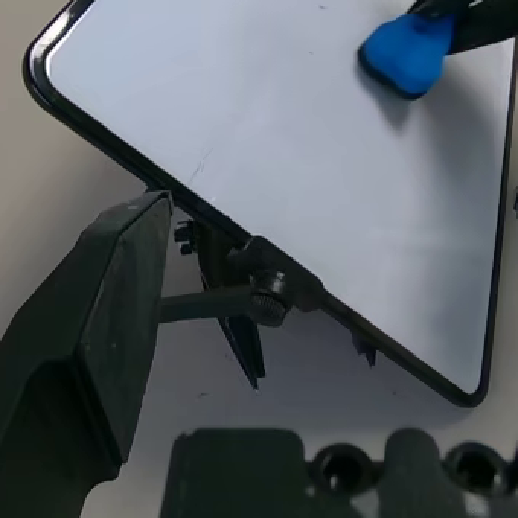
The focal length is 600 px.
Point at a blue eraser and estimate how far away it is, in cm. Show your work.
Location: (406, 54)
Opposite edges: (383, 25), (443, 67)
Size in the image = √((443 − 383)² + (67 − 25)²) = 73 px
True size ≈ 3.3 cm
Depth = focal length × true size / size in the image = 600 × 3.3 / 73 = 27.1 cm
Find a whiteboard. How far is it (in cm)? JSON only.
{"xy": [212, 55], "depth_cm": 20.7}
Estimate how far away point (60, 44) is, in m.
0.168
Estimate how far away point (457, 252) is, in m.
0.264
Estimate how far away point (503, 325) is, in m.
0.259
